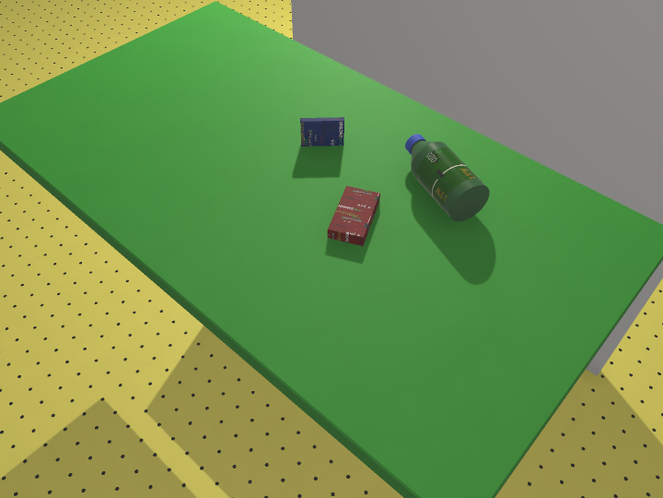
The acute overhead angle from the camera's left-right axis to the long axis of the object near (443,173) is 63 deg.
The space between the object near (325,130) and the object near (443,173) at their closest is 9.7 centimeters.
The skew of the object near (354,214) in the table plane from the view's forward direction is 17 deg.
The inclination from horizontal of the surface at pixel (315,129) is 90 deg.
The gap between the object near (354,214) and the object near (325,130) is 10.9 centimeters.
